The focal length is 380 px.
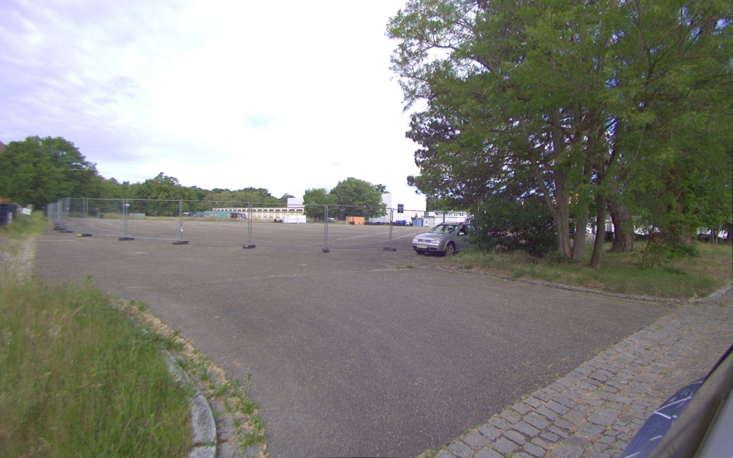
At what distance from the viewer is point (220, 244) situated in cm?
1787

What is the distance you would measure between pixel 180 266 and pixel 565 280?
33.2 ft

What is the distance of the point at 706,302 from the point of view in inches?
327

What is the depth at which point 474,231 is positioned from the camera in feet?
49.3

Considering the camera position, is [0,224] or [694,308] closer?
[694,308]

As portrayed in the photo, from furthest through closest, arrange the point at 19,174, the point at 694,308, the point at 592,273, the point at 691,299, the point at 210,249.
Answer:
the point at 19,174
the point at 210,249
the point at 592,273
the point at 691,299
the point at 694,308

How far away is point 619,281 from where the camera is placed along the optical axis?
30.3 ft

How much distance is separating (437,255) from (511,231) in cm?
315

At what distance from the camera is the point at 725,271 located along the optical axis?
42.0ft

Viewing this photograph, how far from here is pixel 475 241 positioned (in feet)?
46.2

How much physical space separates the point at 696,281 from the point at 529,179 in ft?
23.1

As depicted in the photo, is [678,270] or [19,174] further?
[19,174]

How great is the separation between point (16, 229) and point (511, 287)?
979 inches

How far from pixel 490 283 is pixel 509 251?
5.07 meters

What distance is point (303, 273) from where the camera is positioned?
10038 millimetres

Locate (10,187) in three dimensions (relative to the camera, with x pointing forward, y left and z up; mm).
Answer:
(55900, 51736, 5303)

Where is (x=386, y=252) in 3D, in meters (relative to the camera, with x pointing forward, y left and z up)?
(16.65, -1.11, -1.16)

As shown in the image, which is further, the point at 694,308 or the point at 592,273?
the point at 592,273

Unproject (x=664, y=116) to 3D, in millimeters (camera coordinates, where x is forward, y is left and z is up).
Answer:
(8550, -6828, 2357)

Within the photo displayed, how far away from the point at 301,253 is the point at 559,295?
9.55 meters

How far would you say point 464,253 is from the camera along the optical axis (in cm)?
1351

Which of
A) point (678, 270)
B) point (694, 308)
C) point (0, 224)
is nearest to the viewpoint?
point (694, 308)

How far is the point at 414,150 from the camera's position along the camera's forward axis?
21.1 m
